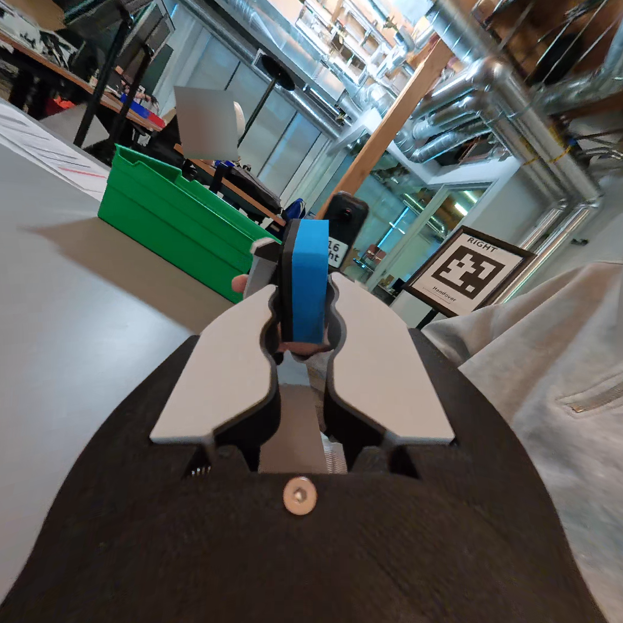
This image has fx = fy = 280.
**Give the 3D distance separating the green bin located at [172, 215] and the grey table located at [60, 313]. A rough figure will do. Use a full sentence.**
A straight line from the green bin located at [172, 215] to the grey table located at [60, 313] would be 0.22 meters long.

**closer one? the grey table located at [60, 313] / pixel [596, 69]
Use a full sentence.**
Of the grey table located at [60, 313] and pixel [596, 69], nearest the camera position is the grey table located at [60, 313].

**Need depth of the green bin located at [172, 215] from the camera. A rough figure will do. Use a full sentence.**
The depth of the green bin located at [172, 215] is 0.38 meters.

